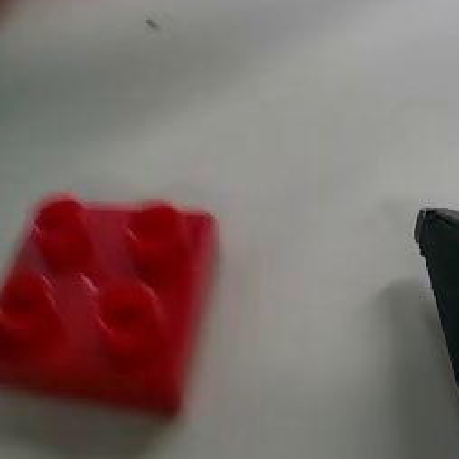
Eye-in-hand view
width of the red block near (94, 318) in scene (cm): 3
